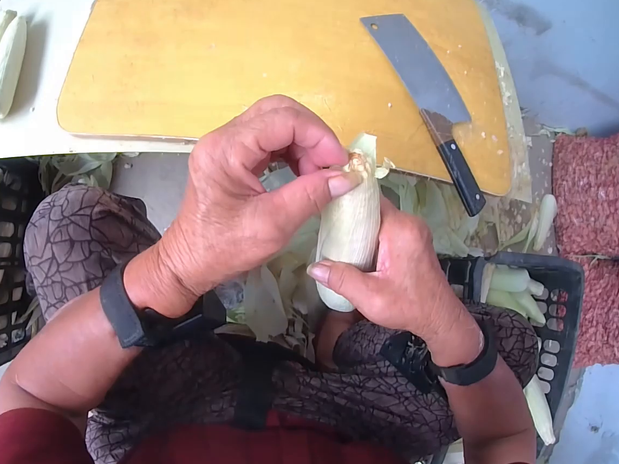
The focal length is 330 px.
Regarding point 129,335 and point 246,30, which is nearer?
point 129,335

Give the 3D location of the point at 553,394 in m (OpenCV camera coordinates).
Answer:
(0.534, 0.320, 0.498)

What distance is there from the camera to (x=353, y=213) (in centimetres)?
20.1

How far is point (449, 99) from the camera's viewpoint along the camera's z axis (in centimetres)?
39.7

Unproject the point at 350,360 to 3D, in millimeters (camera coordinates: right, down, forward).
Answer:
(70, 203, 503)

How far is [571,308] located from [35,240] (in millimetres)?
836

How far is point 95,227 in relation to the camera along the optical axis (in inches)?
8.13

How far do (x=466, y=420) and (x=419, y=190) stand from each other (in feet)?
1.631

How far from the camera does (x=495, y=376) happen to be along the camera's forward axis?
243mm

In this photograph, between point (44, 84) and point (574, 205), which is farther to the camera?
point (574, 205)

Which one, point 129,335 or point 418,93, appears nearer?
point 129,335

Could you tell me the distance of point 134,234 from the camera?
9.67 inches

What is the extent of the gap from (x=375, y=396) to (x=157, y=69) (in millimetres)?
435

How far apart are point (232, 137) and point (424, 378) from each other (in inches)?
9.98

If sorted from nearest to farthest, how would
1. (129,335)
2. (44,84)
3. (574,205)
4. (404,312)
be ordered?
1. (129,335)
2. (404,312)
3. (44,84)
4. (574,205)

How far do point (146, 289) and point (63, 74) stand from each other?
330mm

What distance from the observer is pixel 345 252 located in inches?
9.05

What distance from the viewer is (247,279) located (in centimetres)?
58.5

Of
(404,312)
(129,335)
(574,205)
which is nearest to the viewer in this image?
(129,335)

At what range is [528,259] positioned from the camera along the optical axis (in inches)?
18.63

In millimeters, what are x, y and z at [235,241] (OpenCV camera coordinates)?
(-37, 5, 162)

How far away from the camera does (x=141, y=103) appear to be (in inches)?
11.70

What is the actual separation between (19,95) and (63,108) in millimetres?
93
